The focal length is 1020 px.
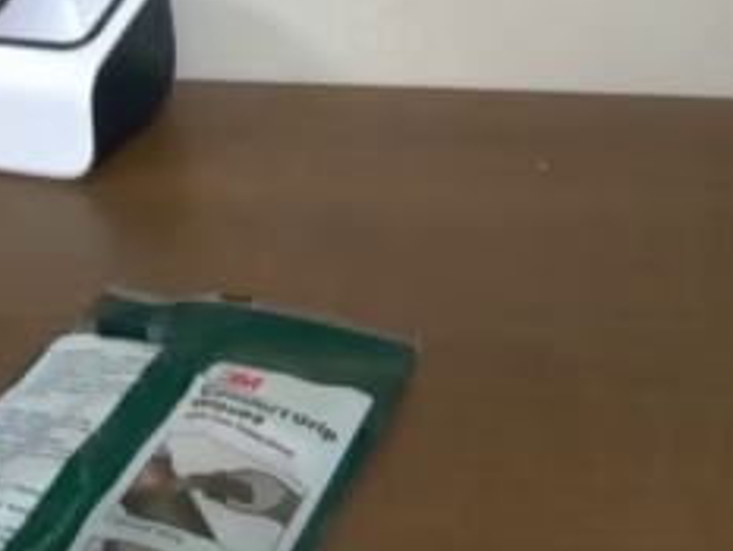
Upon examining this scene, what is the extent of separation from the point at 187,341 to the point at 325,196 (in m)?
0.14

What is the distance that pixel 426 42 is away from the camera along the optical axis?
61.6cm

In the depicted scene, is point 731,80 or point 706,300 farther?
point 731,80

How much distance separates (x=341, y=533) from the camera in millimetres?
329

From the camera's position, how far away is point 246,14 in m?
0.62

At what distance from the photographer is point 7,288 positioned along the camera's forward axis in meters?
0.46

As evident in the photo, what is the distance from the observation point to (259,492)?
0.33 meters

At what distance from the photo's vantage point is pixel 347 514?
1.100ft

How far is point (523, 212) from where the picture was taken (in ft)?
1.63

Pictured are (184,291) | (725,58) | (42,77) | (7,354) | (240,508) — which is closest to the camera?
(240,508)

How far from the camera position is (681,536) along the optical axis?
1.054 ft

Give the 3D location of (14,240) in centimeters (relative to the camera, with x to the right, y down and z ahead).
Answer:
(-16.6, -1.7, 49.1)

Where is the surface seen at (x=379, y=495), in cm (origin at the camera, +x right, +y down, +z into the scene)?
(0.5, 7.2, 34.1)

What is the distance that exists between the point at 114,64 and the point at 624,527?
35.1cm

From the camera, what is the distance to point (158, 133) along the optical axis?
584 mm

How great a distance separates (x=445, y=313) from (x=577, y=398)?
0.238 feet

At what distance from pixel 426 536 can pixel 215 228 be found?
0.22m

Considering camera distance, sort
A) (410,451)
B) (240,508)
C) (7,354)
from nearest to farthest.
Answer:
(240,508), (410,451), (7,354)

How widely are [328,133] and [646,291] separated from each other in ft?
0.72

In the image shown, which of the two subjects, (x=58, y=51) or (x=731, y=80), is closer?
(x=58, y=51)

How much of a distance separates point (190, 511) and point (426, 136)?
0.30 meters

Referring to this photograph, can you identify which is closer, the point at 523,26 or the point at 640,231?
the point at 640,231

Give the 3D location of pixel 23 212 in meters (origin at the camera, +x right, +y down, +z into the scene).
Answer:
(-0.170, -0.032, 0.515)
